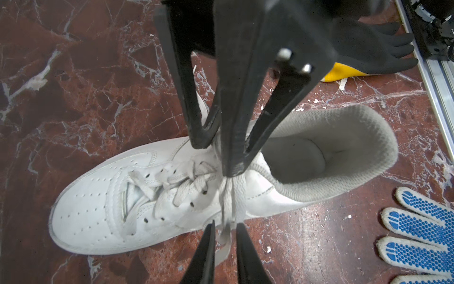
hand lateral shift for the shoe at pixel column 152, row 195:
Left: 5.6 cm
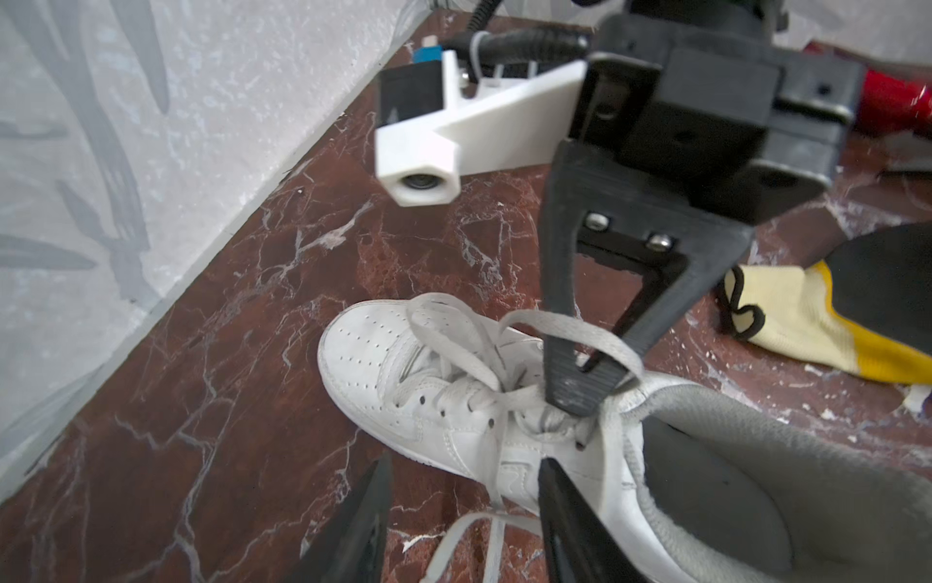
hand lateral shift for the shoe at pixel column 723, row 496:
Right: 13.3 cm
